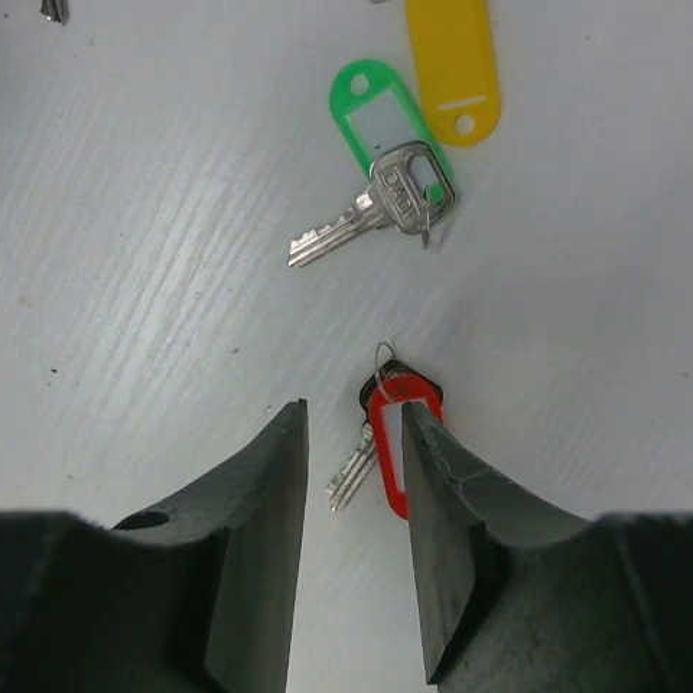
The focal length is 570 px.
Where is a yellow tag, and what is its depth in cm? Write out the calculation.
Location: (451, 29)
Edges: (418, 76), (493, 65)
Span in pixels = √((493 − 418)² + (76 − 65)²) = 76 px
Physical span ≈ 2.1 cm
Distance = focal length × physical span ÷ span in pixels = 570 × 2.1 ÷ 76 = 15.8 cm
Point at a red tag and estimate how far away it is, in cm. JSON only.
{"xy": [402, 389], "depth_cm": 17.1}
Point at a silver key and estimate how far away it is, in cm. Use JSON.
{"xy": [393, 201], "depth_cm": 16.3}
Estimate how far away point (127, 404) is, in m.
0.180
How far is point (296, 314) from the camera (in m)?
0.173
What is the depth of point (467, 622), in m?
0.063
